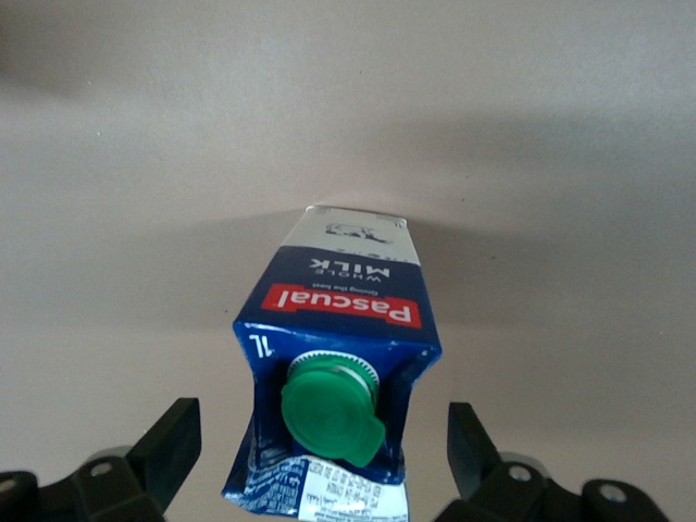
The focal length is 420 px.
Camera-to-pixel (556, 367) range? Round it.
About 35 cm.
Order pixel (612, 477) and pixel (589, 45) by distance to the camera: which is closest?
Pixel (589, 45).
What's the depth of pixel (425, 305) in this frame? Round it.
About 16 cm.
what depth is pixel (245, 484) at
Round it.
About 14 cm.
i need the depth for pixel (469, 251)
Round it.
About 32 cm.
How far into the scene is pixel (173, 91), counting from the camera? Round it.
About 29 cm.
Now find how far pixel (556, 367) is from pixel (589, 45). Round it.
About 24 cm.
